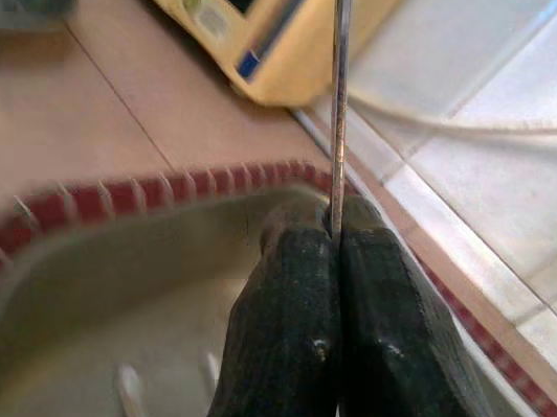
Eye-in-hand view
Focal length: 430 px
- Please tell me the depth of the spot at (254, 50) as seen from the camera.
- 12.3 in
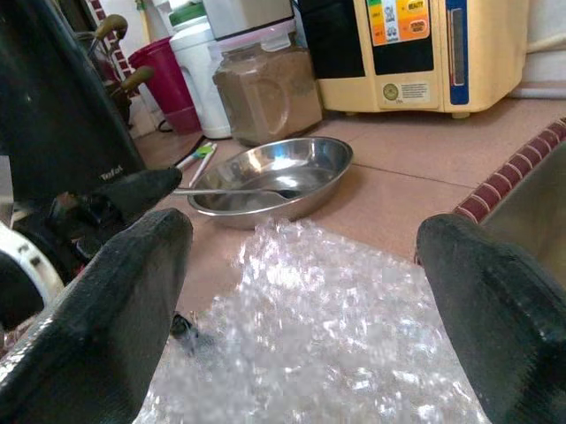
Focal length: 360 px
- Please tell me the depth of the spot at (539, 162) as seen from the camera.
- 11.8 in
